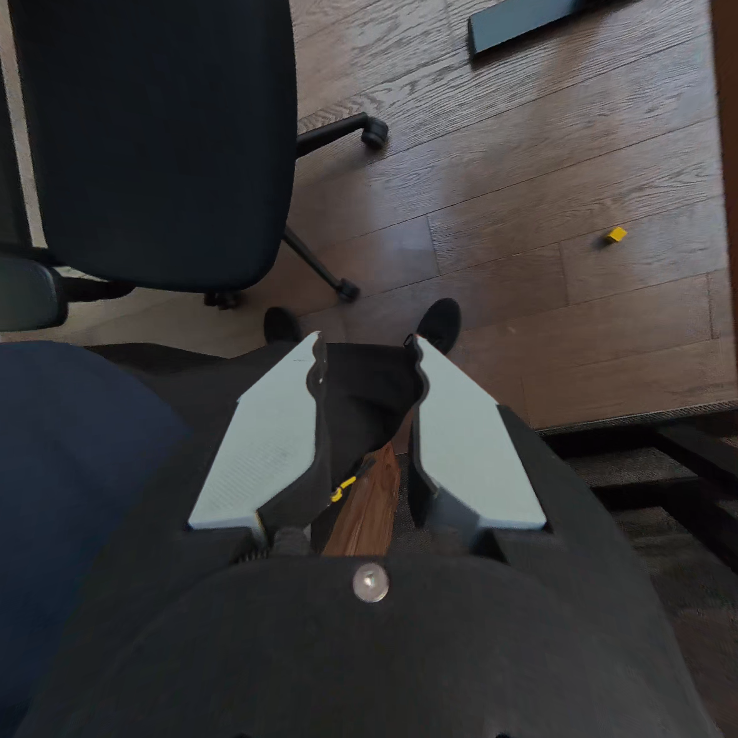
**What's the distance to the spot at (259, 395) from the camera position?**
0.096 meters

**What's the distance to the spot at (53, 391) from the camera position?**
0.168 meters

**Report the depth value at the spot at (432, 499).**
0.070 meters

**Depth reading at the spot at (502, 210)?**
0.800 meters

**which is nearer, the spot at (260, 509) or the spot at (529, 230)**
the spot at (260, 509)

